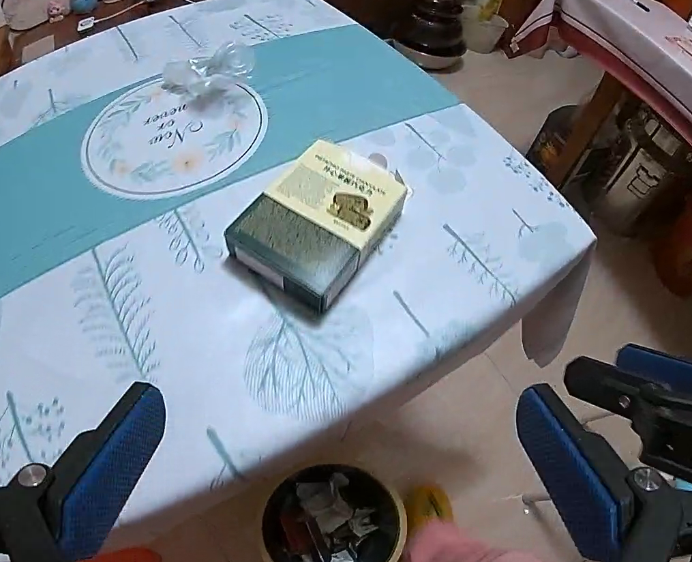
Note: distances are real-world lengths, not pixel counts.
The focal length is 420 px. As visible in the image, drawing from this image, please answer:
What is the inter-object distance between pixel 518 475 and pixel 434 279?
0.785 metres

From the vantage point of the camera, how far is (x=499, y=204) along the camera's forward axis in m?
0.381

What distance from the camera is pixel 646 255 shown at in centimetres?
127.6

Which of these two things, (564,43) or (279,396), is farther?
(564,43)

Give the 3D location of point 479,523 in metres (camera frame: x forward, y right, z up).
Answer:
(0.801, 0.303, -0.547)

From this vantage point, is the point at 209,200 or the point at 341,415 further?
the point at 209,200

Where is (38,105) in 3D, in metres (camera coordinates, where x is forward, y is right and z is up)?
(0.395, -0.391, 0.221)

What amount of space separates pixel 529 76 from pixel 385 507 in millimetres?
2009

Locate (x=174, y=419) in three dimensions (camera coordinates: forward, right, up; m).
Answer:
(0.252, -0.113, -0.093)

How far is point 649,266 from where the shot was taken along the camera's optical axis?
1.250 metres

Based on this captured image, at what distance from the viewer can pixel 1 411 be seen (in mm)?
227

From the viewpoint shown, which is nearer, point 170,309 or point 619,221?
point 170,309

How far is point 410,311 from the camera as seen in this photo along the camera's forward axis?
0.313 m

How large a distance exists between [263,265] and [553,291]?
1.098 feet

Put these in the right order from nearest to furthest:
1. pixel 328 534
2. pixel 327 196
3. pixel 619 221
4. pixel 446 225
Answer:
pixel 327 196
pixel 446 225
pixel 328 534
pixel 619 221

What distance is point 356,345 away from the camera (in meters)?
0.295

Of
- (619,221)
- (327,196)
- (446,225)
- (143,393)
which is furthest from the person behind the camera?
(619,221)

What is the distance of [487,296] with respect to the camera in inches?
12.89

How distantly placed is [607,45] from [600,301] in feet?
2.487

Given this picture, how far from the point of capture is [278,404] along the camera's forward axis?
269 millimetres

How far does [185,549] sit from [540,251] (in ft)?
2.825

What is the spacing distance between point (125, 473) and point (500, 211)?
1.216 feet

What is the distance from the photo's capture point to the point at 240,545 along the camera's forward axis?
0.733 meters
